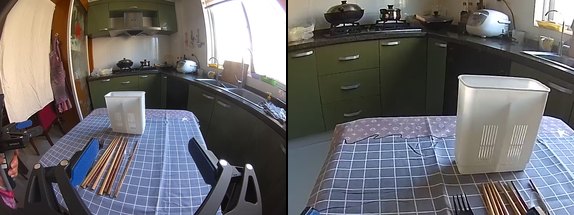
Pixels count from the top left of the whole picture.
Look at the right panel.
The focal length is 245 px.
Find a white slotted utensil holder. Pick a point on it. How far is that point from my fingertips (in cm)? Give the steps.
Where the fingertips would meet: pixel (421, 205), depth ≈ 13.1 cm
White slotted utensil holder: pixel (502, 129), depth ≈ 37.1 cm
Forward = object depth − fingertip depth = 37.1 − 13.1 = 24.0 cm
Right of the fingertips ≈ 12.7 cm
Down from the fingertips ≈ -5.4 cm
Total distance = √(forward² + right² + down²) = √(24.0² + 12.7² + (-5.4)²) = 27.7 cm
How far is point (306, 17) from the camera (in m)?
1.740
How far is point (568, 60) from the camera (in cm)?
120.1
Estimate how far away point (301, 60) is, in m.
1.466
